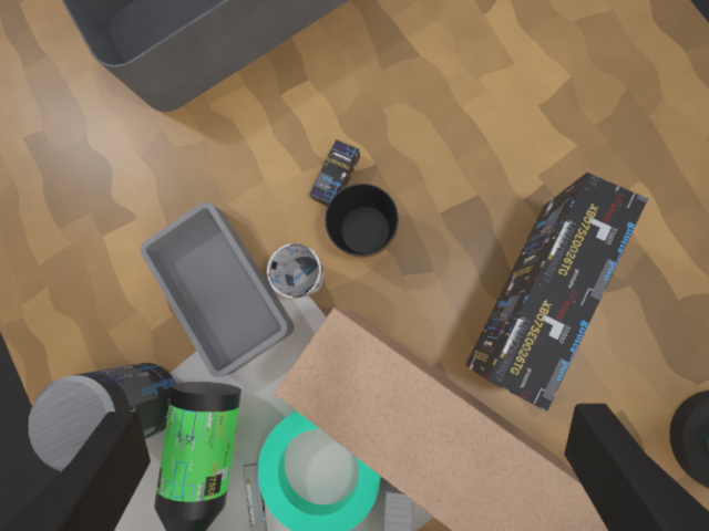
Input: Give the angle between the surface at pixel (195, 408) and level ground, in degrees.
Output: 8 deg.
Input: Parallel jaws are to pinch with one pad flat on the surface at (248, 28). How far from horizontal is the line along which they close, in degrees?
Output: 0 deg.
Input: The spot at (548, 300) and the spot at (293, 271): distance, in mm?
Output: 241 mm.
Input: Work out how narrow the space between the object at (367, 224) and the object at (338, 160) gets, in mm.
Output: 8 mm.
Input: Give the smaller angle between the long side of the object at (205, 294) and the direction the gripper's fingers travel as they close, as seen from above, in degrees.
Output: 58 deg.
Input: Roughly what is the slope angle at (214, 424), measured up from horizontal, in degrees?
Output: 42 deg.
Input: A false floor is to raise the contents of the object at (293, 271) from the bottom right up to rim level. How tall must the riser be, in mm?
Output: 63 mm.
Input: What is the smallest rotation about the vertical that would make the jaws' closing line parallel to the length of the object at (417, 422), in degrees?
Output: 36 deg.
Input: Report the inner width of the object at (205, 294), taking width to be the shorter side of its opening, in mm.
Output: 77 mm.
